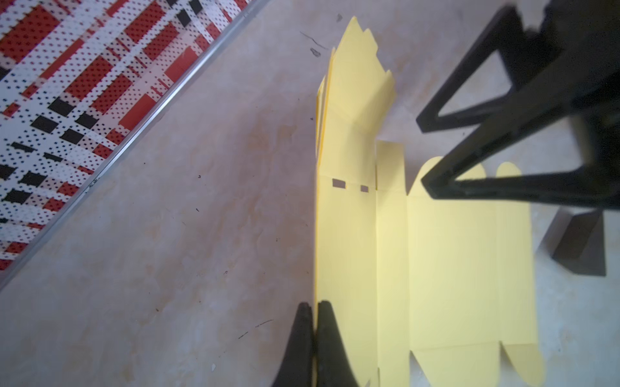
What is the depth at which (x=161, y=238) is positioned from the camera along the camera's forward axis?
0.311m

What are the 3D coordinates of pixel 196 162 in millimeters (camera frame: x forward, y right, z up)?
(336, -181, 41)

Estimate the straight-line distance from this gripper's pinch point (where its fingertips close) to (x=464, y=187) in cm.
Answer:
9.5

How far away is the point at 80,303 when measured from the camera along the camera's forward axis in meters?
0.302

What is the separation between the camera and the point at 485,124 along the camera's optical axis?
0.095 m

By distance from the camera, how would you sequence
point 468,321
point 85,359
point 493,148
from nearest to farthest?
point 493,148, point 468,321, point 85,359

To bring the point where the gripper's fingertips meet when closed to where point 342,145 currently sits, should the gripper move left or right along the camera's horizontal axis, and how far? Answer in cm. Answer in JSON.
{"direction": "right", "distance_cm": 1.8}

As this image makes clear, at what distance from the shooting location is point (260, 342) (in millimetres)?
260

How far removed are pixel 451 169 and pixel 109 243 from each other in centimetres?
43.3

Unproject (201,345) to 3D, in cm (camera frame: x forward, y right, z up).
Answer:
(26.7, -13.9, -17.7)

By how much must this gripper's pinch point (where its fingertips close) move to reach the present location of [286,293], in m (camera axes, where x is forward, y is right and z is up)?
(0.176, -0.033, -0.068)

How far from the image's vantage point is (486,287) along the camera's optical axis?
22.4cm

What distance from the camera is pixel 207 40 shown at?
423mm

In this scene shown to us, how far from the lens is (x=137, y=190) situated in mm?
337

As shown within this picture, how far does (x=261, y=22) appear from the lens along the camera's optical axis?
15.54 inches

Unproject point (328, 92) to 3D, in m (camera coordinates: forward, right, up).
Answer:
(0.123, 0.008, 0.052)

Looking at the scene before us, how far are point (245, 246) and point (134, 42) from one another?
349 millimetres

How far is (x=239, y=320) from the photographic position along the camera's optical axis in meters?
0.269

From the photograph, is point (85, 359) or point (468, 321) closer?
point (468, 321)

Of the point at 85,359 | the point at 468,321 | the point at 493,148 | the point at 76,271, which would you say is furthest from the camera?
the point at 76,271

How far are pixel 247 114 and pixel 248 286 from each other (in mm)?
240

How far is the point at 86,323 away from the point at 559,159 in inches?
25.31

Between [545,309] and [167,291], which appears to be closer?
[545,309]

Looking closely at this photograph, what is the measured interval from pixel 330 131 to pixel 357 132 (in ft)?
0.132

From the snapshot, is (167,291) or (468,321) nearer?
(468,321)

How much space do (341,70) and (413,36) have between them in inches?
12.05

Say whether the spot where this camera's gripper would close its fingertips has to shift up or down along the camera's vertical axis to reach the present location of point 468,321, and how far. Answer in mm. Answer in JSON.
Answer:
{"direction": "down", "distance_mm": 72}
